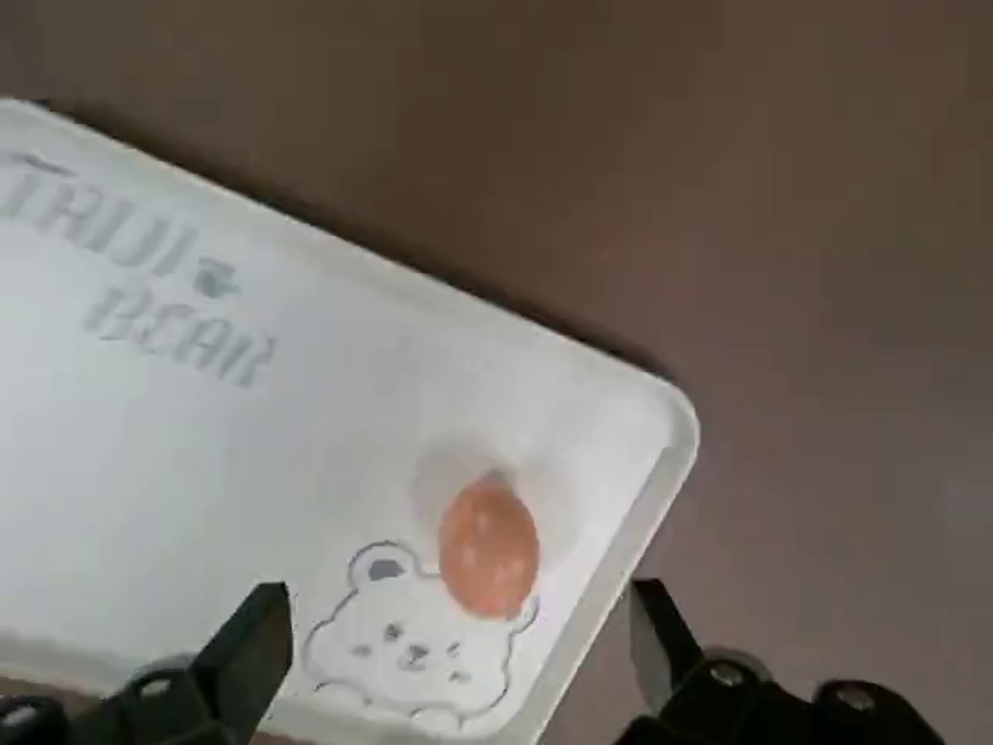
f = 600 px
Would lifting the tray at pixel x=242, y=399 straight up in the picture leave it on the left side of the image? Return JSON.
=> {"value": "yes"}
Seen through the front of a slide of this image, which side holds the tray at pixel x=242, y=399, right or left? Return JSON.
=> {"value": "left"}
